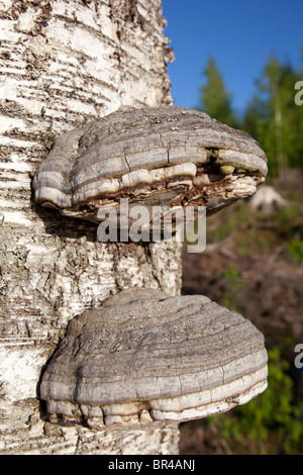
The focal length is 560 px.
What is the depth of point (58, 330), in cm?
52.2
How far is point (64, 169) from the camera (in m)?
0.482
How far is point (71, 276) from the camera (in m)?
0.534
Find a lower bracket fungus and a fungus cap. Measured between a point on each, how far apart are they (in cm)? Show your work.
Lower bracket fungus: at (153, 362), depth ~ 45.1 cm
Fungus cap: at (148, 163), depth ~ 44.5 cm
Offset across the image ~ 15.8 cm
Depth offset = 45.1 - 44.5 = 0.6 cm
Distance = sqrt(offset across the image**2 + depth offset**2) = sqrt(15.8**2 + 0.6**2) = 15.8 cm
